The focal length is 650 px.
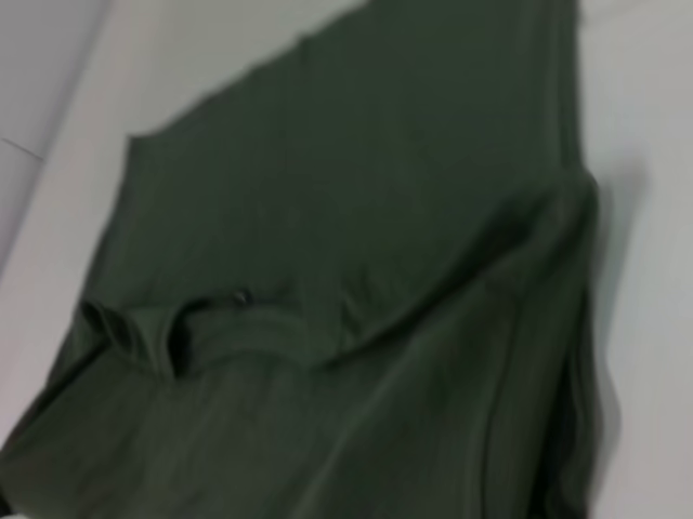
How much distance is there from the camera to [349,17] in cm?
54.6

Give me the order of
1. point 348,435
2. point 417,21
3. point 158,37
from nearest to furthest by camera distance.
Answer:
point 348,435 < point 417,21 < point 158,37

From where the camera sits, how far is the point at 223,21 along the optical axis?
74.0 centimetres

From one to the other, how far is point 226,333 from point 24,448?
0.271 m

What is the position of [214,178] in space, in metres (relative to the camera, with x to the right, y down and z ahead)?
(-0.123, -0.074, 0.585)

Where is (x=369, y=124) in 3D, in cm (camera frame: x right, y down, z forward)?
(1.2, -9.6, 45.8)

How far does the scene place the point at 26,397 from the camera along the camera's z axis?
26.31 inches

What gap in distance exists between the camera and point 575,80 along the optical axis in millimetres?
347

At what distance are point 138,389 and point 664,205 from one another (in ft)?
1.309

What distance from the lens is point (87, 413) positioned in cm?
54.9

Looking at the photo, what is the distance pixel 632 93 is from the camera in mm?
320

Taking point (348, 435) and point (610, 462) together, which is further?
point (348, 435)

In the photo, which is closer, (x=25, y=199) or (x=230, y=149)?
(x=230, y=149)

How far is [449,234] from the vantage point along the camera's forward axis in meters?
0.358

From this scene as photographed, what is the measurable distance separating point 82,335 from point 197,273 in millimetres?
156

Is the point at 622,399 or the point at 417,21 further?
the point at 417,21

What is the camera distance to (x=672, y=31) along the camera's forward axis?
320 mm

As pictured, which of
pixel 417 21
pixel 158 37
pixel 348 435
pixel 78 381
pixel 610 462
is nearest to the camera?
pixel 610 462

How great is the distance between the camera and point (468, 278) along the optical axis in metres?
0.334

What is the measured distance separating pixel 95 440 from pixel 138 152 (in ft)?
1.116

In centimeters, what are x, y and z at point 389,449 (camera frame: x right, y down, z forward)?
(1.8, 9.0, 31.7)

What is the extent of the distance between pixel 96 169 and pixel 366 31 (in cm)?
45.2

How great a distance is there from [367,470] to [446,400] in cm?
5.3
